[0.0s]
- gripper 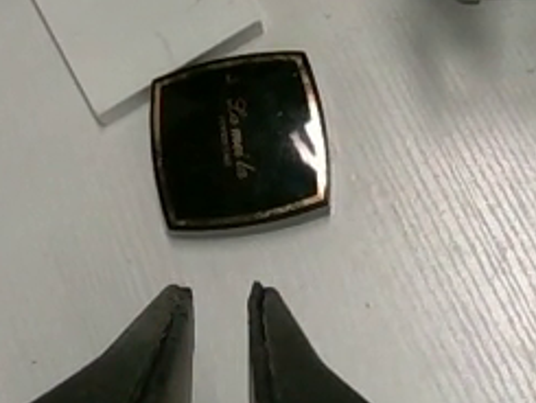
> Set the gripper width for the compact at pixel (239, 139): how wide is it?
6.7 cm
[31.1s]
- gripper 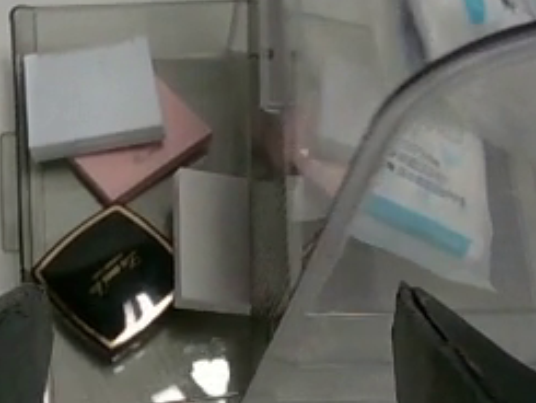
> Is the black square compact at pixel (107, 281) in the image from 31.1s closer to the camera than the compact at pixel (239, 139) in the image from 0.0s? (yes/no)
no
